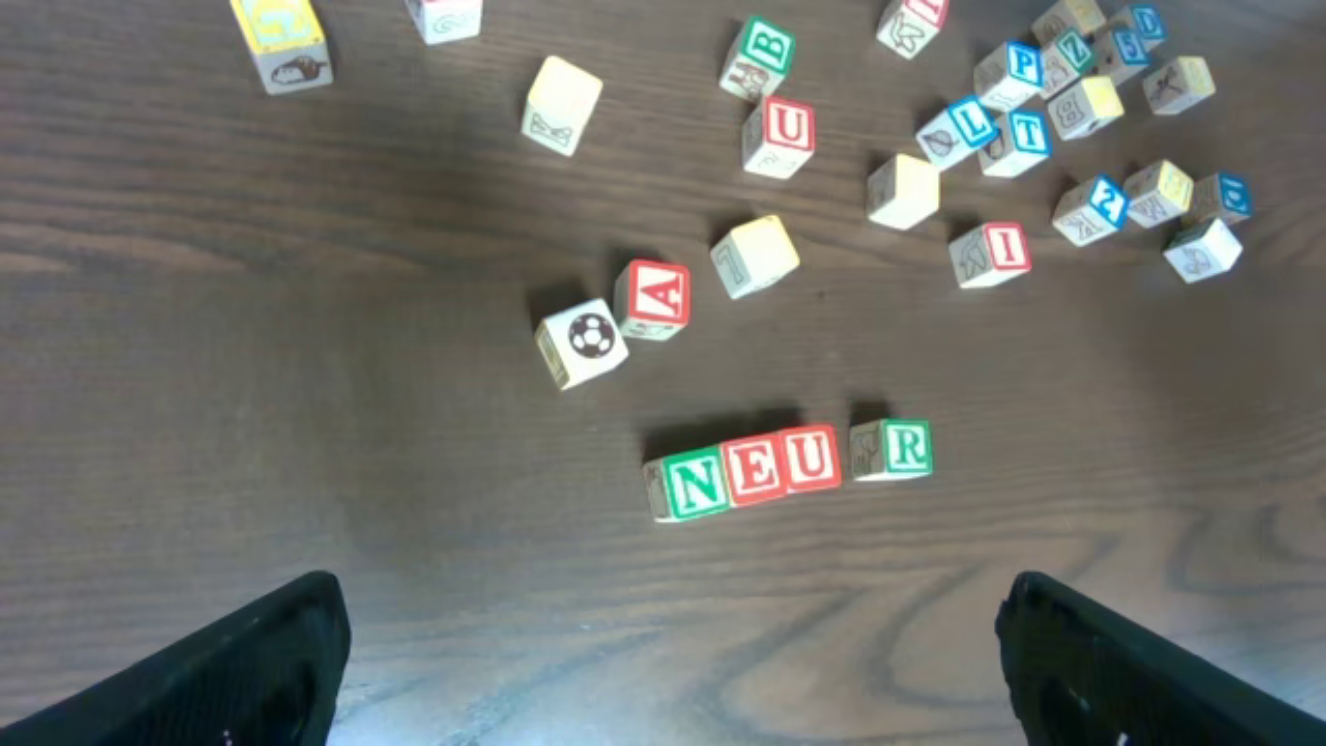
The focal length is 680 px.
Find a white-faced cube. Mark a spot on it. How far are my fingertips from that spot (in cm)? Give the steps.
Where the fingertips would meet: pixel (661, 612), depth ≈ 9.5 cm
White-faced cube: pixel (1016, 152), depth ≈ 42.4 cm
Ahead = object depth - fingertip depth = 42.4 - 9.5 = 32.9 cm
Right of the fingertips ≈ 22.2 cm
Down from the fingertips ≈ -17.5 cm
Straight-line distance = √(ahead² + right² + down²) = √(32.9² + 22.2² + (-17.5)²) = 43.4 cm
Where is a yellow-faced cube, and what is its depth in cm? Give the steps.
Location: (904, 183)
Opposite edges: (903, 154), (903, 228)
Span in pixels = 228 - 154 = 74 px
Actual span ≈ 4.3 cm
Depth = focal length × actual span / span in pixels = 680 × 4.3 / 74 = 39.5 cm
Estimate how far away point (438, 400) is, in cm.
30.5
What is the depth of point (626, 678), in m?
0.306
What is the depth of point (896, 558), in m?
0.365
